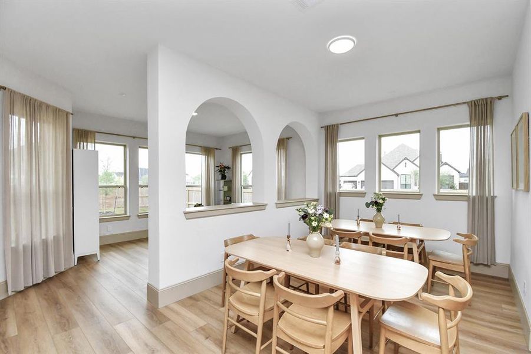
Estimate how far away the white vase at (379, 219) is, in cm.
367.4
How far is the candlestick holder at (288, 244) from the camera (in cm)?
255.7
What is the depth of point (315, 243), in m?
2.277
